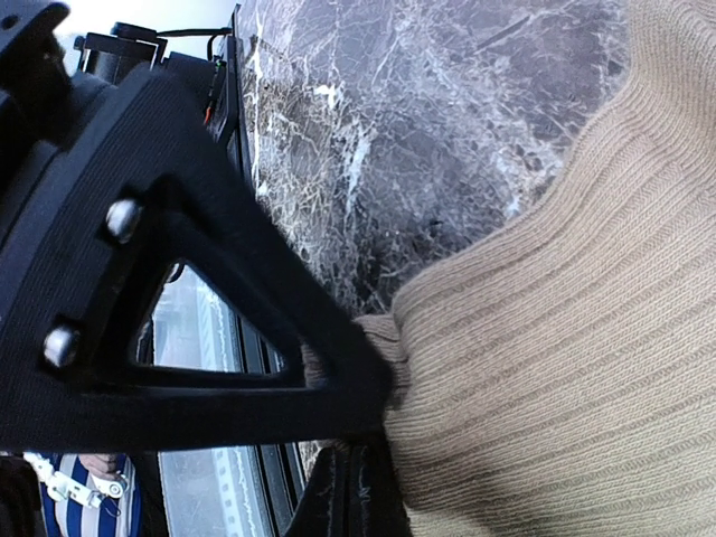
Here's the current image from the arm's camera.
sensor-to-point 662,144 distance:
5cm
point 384,53 or point 480,281 farther away:
point 384,53
shallower of point 384,286 and point 427,521:
point 427,521
point 449,38 distance to camera:
9cm
point 290,515 depth estimate:
14cm
